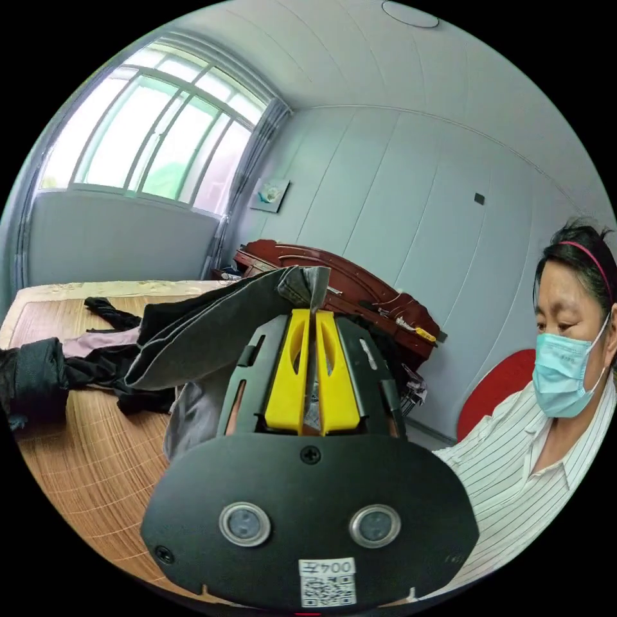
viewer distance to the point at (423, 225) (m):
1.41
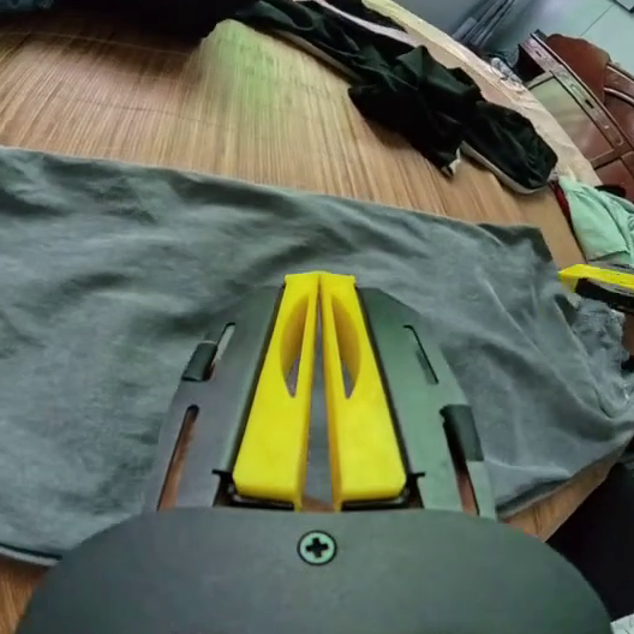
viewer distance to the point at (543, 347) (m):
0.42
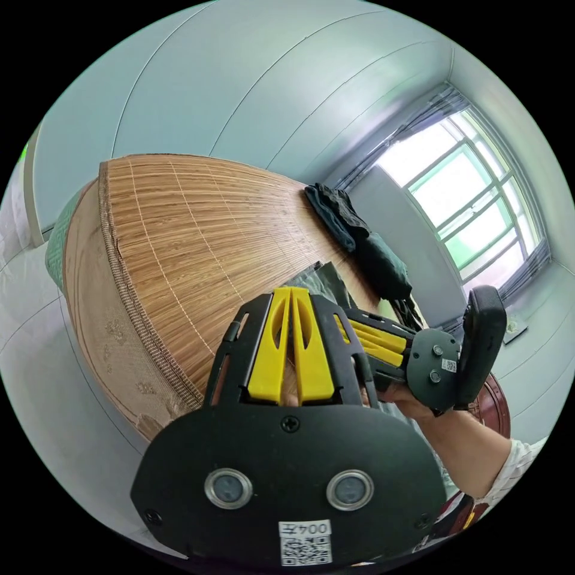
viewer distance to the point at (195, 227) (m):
0.22
